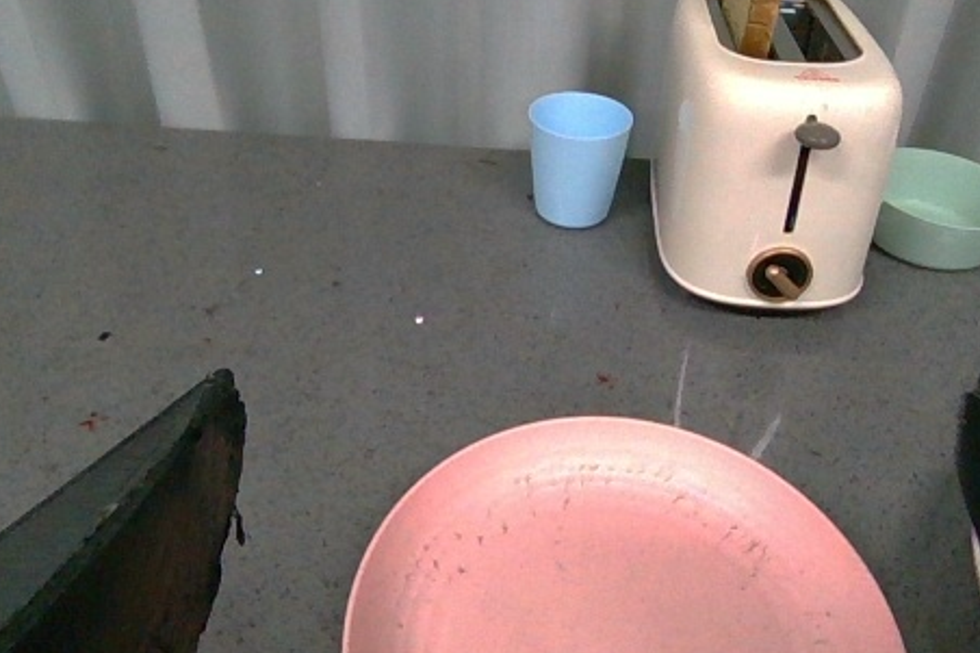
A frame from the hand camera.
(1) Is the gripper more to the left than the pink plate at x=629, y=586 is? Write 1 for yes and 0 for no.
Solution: 1
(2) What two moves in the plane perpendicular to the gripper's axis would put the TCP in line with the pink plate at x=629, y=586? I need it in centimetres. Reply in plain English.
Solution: To center the pink plate at x=629, y=586 on the tool axis, the gripper moves 4.2 cm to the right and 27.5 cm down.
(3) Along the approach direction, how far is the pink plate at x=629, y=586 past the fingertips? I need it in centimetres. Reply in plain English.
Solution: The gripper's remaining advance to be level with the pink plate at x=629, y=586 is 18.3 cm.
